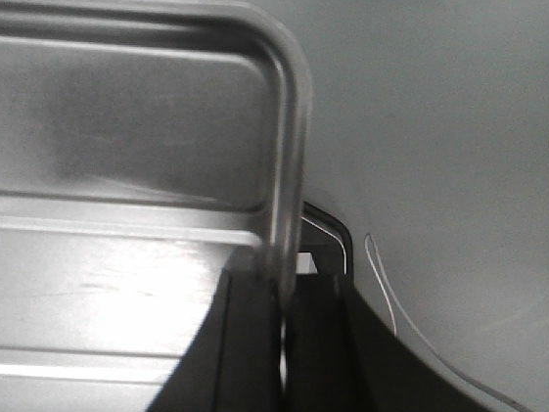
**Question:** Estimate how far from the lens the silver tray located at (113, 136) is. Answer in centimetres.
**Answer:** 13.0 cm

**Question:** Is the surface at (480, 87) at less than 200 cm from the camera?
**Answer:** yes

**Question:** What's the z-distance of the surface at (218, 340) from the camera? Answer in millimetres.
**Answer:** 79 mm

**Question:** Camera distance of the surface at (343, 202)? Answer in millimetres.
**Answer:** 1064 mm

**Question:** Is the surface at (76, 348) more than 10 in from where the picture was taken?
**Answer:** no

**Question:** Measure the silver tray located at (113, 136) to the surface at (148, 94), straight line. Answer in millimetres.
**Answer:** 15 mm

